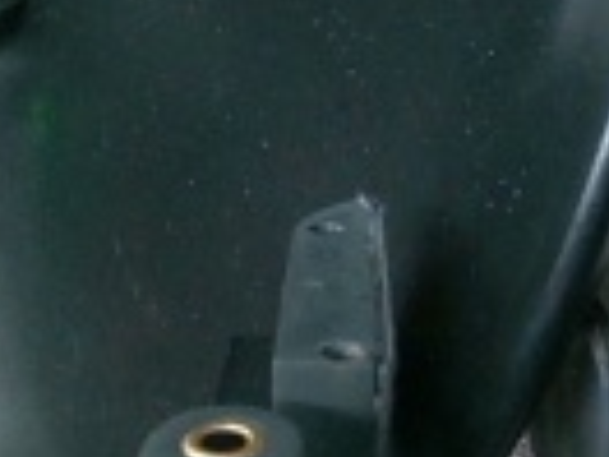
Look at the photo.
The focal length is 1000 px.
- Guess how far the surface at <523, 385> is from the lens. I need it in m. A rough figure will do.
- Around 0.08 metres
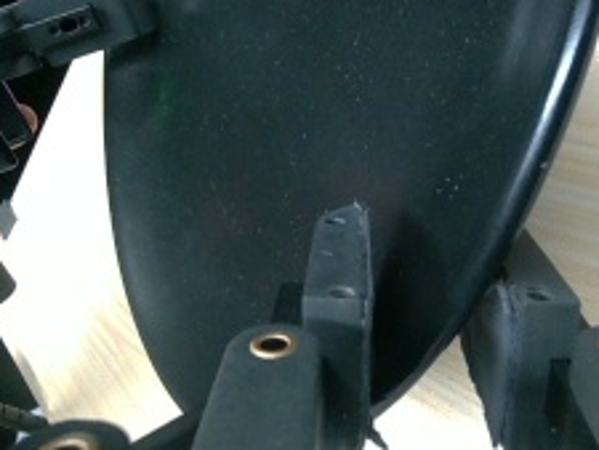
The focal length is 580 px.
- Guess how far the surface at <51, 19> is from the lens. I need it in m. A rough figure will do.
- Around 0.20 metres
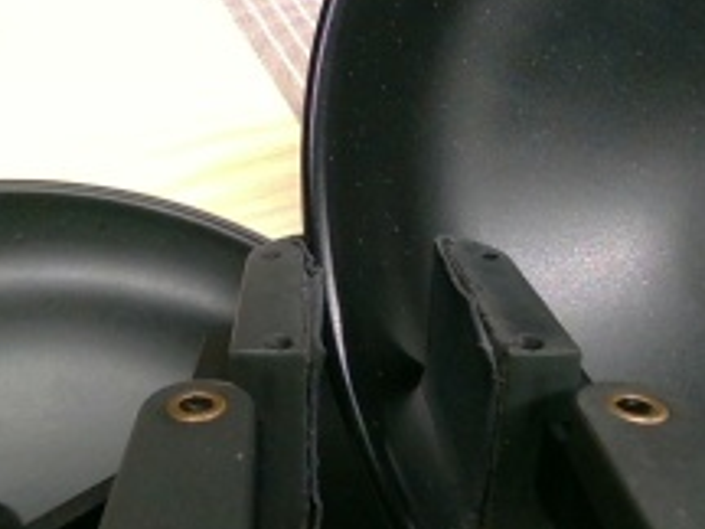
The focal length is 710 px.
- Guess how far the pan @ <680, 168> is from the lens. I need it in m. A rough figure will do.
- Around 0.18 metres
